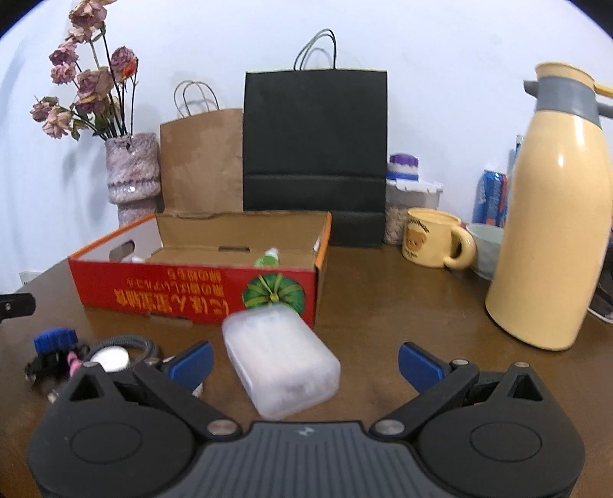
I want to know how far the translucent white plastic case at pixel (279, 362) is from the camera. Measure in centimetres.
18.5 cm.
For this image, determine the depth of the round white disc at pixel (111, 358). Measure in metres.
0.200 m.
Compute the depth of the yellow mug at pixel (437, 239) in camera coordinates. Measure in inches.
16.3 in.
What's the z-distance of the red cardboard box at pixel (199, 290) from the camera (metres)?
0.265 m.
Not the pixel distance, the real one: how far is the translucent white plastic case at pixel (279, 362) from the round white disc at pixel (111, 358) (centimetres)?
15.6 cm.
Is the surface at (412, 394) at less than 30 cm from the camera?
Yes.
